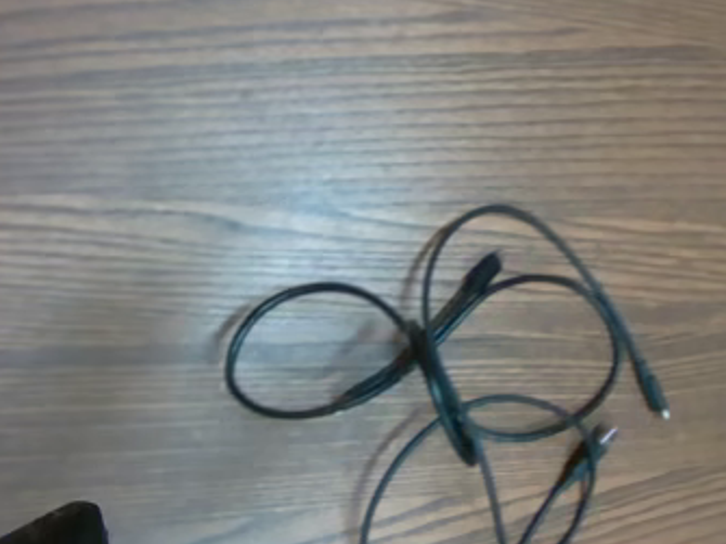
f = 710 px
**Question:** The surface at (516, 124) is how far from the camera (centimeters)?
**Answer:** Maybe 41.9 cm.

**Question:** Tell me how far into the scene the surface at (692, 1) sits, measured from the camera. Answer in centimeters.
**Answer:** Looks like 45.1 cm.

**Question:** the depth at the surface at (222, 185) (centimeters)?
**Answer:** That's 38.0 cm.

